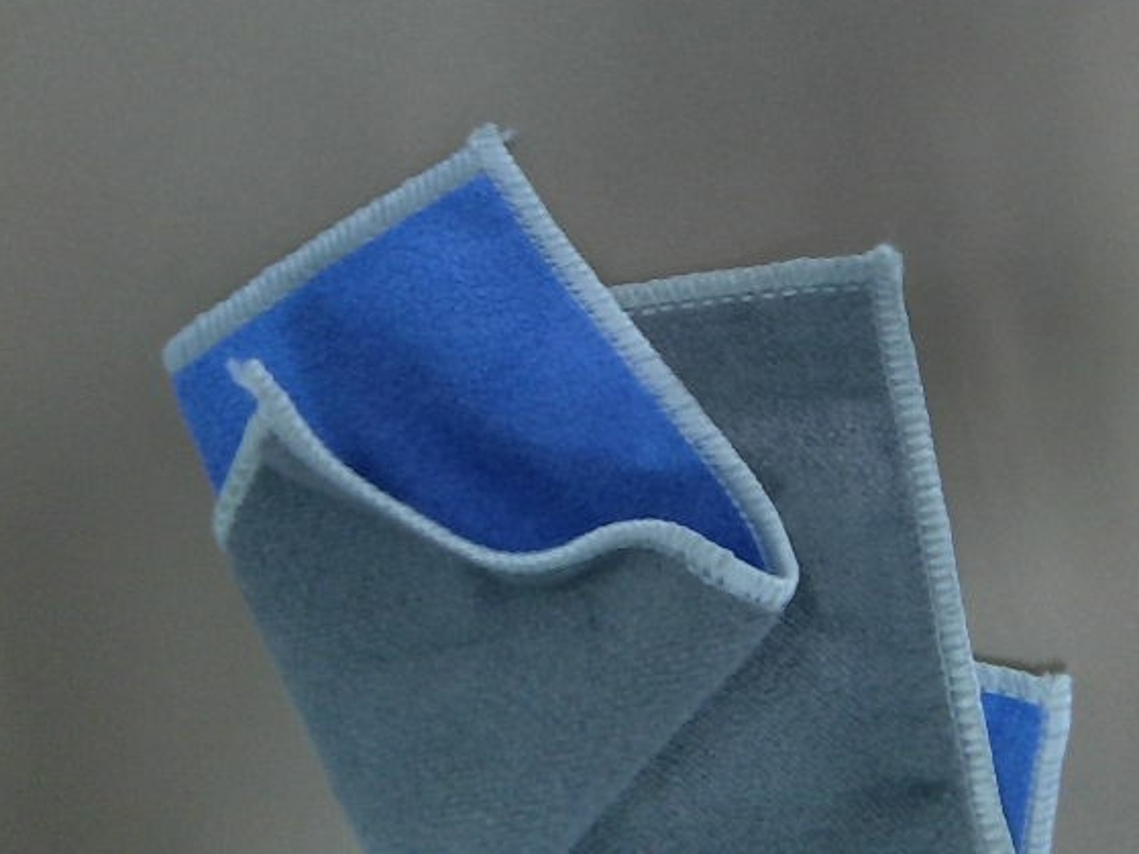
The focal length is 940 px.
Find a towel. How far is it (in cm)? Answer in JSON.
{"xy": [526, 496], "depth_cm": 19.3}
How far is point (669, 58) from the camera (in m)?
0.195
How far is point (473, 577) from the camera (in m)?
0.189
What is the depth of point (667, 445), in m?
0.191
